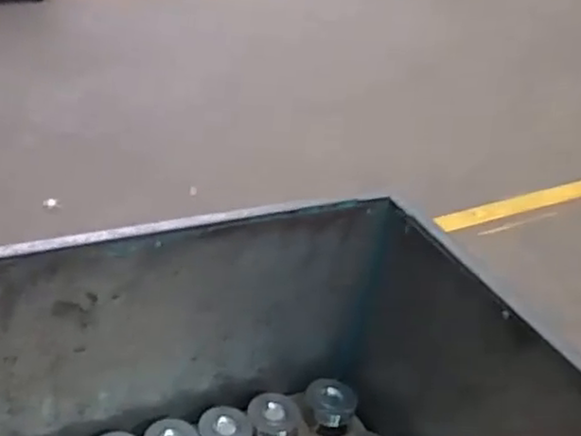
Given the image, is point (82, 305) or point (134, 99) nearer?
point (82, 305)

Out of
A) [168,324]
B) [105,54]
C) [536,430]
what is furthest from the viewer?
[105,54]

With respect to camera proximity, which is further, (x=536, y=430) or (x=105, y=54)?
(x=105, y=54)

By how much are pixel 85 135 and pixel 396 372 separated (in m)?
1.56

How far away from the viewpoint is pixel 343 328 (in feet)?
3.36

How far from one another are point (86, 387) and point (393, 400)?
1.408 feet

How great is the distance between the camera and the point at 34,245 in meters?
0.72

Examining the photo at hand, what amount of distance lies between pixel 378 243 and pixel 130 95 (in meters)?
1.69

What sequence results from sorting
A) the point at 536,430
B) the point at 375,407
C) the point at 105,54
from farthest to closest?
the point at 105,54, the point at 375,407, the point at 536,430

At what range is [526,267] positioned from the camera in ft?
7.69

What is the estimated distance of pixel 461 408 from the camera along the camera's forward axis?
2.851 ft

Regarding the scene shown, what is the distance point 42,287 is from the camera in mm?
737

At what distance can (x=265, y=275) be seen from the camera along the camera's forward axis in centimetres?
91.1

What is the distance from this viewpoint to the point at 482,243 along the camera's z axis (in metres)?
2.34

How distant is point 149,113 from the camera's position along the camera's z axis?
7.708 feet

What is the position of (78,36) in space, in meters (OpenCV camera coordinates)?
(-0.834, -0.714, 2.609)

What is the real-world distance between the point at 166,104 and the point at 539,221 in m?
1.33

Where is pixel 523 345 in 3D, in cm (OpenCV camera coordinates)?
(25.0, 13.8, 75.6)

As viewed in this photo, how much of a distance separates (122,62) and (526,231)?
1.56 meters

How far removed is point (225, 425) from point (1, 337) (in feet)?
1.12

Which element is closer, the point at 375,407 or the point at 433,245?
the point at 433,245

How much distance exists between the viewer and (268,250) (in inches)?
34.90

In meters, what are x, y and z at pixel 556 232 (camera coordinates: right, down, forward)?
(0.861, 0.047, 2.294)
